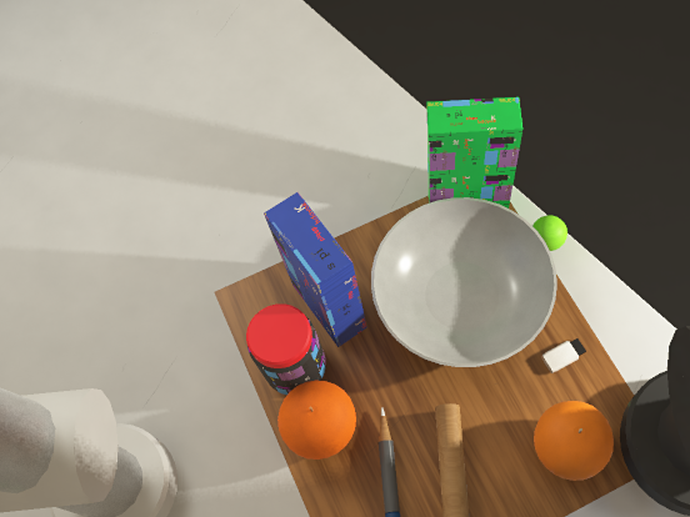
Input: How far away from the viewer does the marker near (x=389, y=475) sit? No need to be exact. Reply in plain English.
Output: 77 centimetres, roughly.
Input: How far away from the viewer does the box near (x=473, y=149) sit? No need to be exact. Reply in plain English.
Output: Depth: 77 centimetres.
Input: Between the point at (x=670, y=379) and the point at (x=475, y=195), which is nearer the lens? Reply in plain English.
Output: The point at (x=670, y=379) is closest.
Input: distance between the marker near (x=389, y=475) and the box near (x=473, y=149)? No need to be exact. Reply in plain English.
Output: They're about 33 centimetres apart.
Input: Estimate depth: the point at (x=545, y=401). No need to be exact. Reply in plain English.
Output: I'd estimate 80 centimetres.
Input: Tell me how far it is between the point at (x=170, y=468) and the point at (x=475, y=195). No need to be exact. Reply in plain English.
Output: It comes to 42 centimetres.
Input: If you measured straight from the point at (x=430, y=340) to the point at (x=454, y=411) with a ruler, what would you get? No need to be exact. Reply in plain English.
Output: Looks like 8 centimetres.
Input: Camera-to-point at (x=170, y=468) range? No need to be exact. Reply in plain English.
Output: Looks like 79 centimetres.
